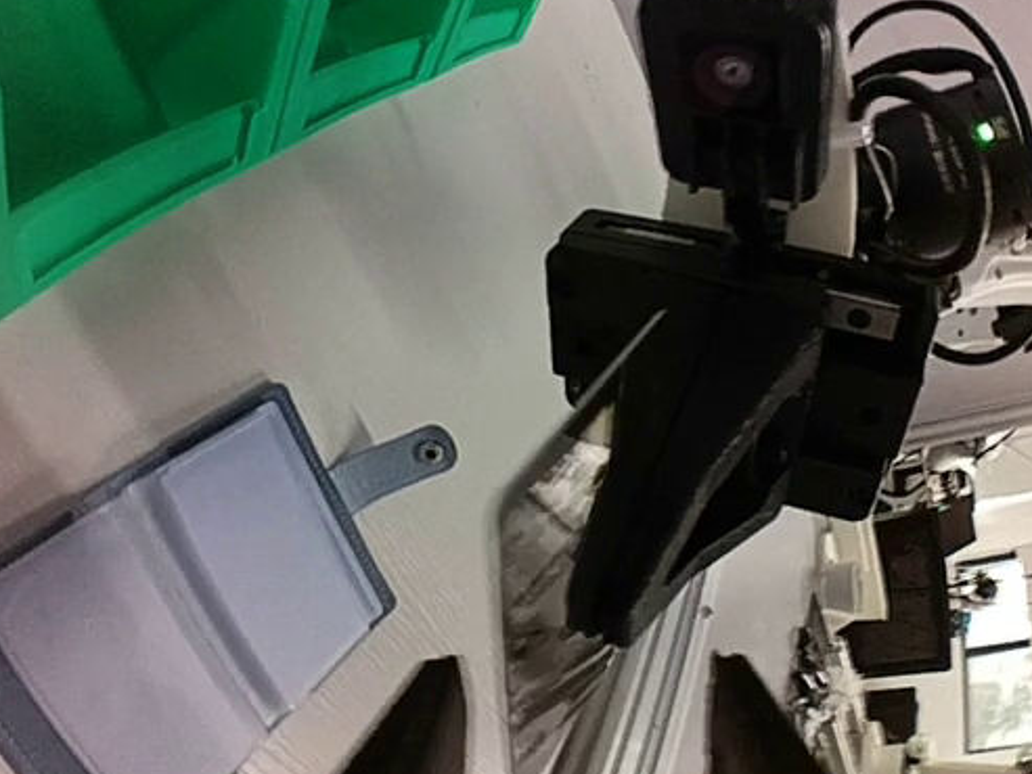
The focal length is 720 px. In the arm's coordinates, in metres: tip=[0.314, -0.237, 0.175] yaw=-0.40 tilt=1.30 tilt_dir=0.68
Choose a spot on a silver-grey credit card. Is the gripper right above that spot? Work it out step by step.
Silver-grey credit card: pixel (553, 609)
Spot straight below the gripper: (113, 657)
Offset right in the image ≈ 0.027 m
Offset up in the image ≈ 0.019 m
Image right, in the arm's axes = (cos(yaw), sin(yaw)) = (cos(-0.40), sin(-0.40)) = (0.921, -0.389)
Image up, in the arm's axes = (-sin(yaw), cos(yaw)) = (0.389, 0.921)
Move = offset right × image right + offset up × image up = 0.027 × (0.921, -0.389) + 0.019 × (0.389, 0.921) = (0.032, 0.007) m
New position = tip + move = (0.314, -0.237) + (0.032, 0.007) = (0.346, -0.230) m
Distance to move = √(0.032² + 0.007²) = 0.033 m
Lined up (within 0.02 m)? 0.033 ≥ 0.02, so no
